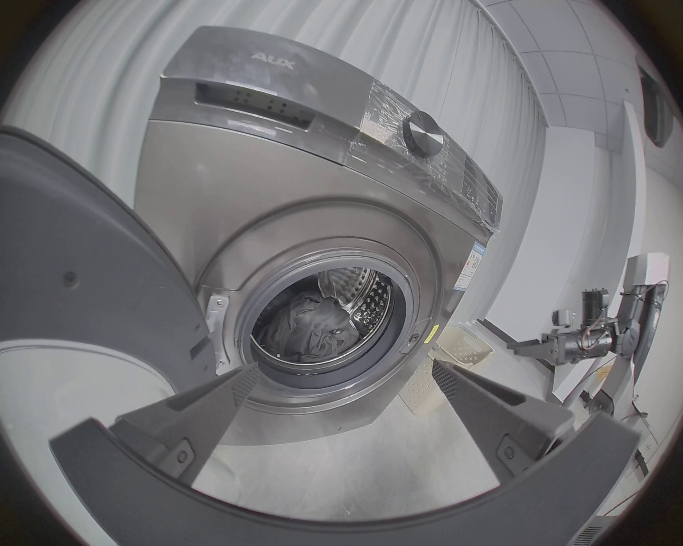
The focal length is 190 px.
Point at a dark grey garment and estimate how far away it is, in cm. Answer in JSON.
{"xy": [311, 328], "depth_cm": 42.1}
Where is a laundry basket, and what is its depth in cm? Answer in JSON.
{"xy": [459, 346], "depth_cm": 85.6}
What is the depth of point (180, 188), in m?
0.135
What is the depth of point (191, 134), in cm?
11.6
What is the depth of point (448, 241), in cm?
28.8
